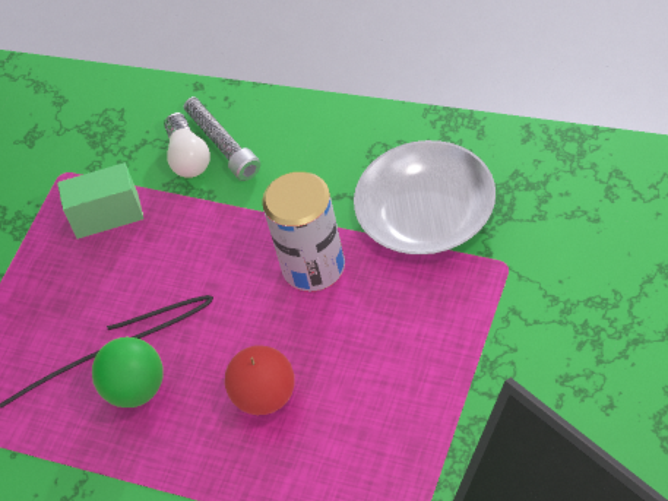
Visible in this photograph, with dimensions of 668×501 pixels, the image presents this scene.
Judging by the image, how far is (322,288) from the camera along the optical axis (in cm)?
150.4

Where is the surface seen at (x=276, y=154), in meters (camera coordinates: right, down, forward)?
(-0.062, -0.106, 1.624)

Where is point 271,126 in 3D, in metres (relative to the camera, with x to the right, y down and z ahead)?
(-0.070, -0.138, 1.648)

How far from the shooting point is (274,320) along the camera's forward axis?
4.911 feet

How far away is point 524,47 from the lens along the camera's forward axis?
2830 millimetres

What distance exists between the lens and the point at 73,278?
5.128 feet

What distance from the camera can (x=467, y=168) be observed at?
1.55 m

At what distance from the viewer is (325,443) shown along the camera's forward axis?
55.41 inches

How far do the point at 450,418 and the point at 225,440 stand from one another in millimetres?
219

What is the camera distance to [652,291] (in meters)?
1.46

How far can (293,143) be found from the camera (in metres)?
1.63
